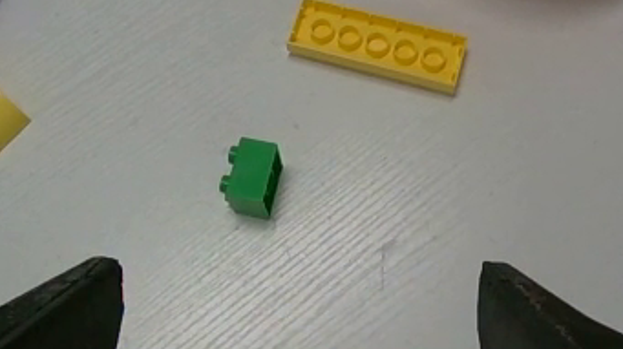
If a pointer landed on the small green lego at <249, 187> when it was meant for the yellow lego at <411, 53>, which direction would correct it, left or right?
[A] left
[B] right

[B]

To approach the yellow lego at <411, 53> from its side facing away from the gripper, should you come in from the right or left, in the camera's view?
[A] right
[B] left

[A]

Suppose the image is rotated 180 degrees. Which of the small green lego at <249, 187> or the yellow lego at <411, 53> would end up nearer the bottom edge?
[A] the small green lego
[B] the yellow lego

[B]

